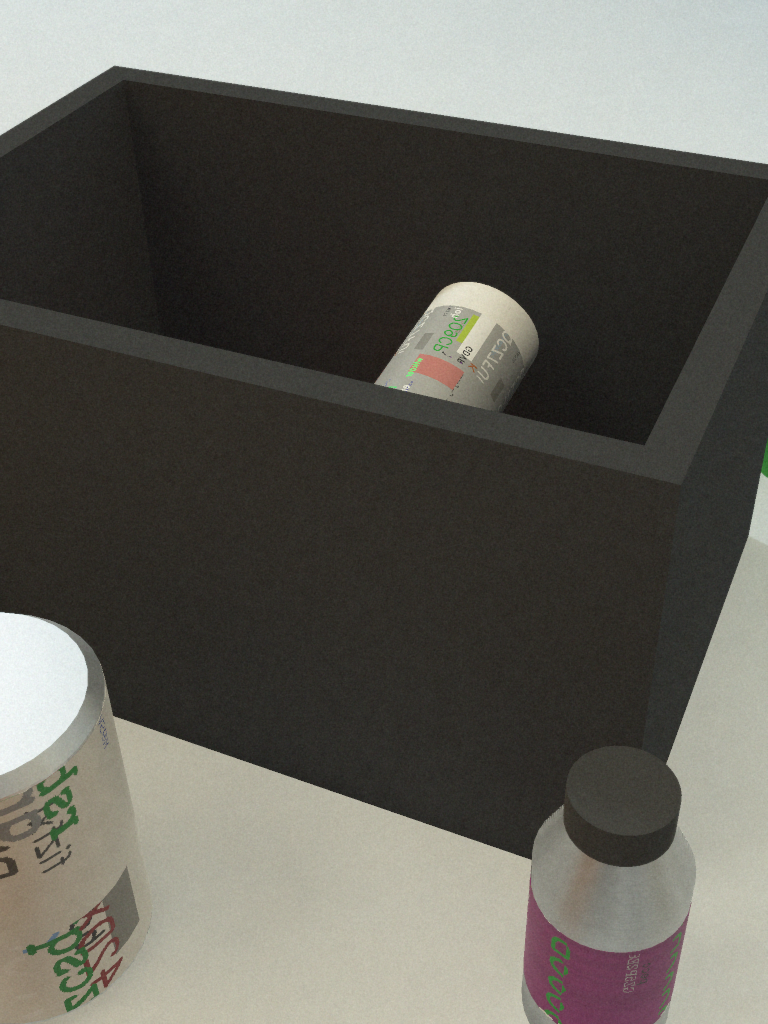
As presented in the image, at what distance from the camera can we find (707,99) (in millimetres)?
970

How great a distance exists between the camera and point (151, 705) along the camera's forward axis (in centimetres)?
49.0

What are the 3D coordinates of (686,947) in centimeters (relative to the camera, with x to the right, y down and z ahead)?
(9.7, 13.9, 42.2)

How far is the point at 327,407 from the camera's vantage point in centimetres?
36.7

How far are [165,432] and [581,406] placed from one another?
221 mm

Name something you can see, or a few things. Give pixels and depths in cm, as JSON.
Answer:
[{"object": "bottle", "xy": [608, 895], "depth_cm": 34.7}]

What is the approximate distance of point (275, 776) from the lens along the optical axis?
48.0cm

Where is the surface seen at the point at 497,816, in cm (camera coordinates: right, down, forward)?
(3.8, 10.2, 44.3)

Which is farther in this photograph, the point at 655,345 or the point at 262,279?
the point at 262,279

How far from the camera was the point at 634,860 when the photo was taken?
13.46 inches

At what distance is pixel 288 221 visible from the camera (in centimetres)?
56.8

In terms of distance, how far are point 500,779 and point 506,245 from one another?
0.219 m

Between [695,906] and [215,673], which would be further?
[215,673]

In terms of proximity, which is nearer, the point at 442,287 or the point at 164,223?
the point at 442,287

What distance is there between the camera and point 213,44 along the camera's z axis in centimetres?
108.4

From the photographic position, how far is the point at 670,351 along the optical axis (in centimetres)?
52.8

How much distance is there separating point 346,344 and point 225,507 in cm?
20.2

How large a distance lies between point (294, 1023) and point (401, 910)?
52 millimetres
